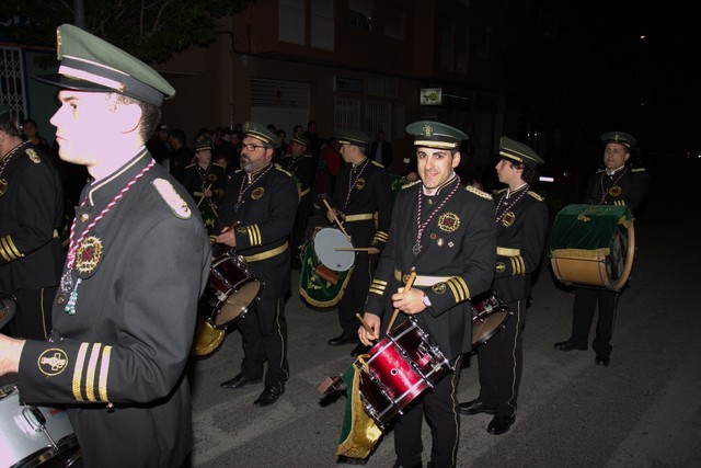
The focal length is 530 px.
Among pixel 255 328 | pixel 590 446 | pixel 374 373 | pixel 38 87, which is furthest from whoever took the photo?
pixel 38 87

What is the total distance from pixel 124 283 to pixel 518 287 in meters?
3.22

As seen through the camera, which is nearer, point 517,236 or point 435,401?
point 435,401

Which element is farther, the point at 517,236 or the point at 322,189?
the point at 322,189

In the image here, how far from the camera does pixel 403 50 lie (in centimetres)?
2497

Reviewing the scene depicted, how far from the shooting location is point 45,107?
13602mm

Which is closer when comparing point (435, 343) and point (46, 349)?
point (46, 349)

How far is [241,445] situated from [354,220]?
2.89 meters

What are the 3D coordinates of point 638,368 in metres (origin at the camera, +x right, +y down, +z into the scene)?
(2.95, 1.38, 5.47)

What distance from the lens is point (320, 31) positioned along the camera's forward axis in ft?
65.0

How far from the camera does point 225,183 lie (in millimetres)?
8953

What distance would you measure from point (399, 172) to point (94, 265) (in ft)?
79.4

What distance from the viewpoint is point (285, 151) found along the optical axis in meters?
14.2

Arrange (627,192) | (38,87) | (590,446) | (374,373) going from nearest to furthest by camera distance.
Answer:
(374,373), (590,446), (627,192), (38,87)

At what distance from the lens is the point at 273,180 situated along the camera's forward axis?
4.56m

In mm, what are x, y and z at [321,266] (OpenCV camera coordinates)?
(-313, 354, 5762)

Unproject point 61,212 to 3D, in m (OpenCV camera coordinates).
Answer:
(-2.17, -0.16, 4.02)

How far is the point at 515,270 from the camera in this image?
3959 millimetres

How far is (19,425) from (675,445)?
435 centimetres

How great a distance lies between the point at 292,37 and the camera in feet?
60.9

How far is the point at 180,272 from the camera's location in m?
1.68

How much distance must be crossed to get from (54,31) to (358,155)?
24.8ft

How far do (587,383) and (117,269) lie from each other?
4.76 m
